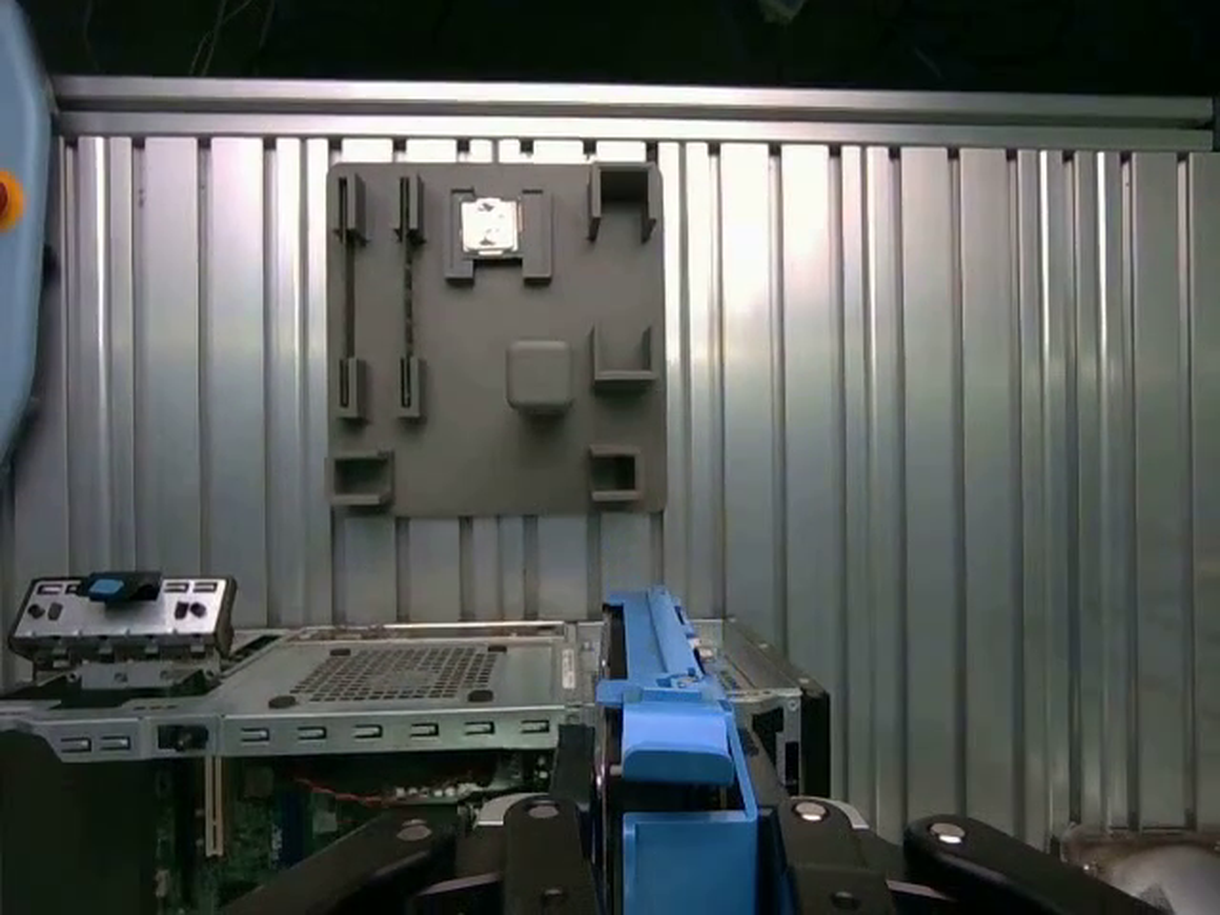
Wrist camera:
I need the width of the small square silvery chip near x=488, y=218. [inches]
1.3 in
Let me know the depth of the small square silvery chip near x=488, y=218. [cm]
45.1 cm
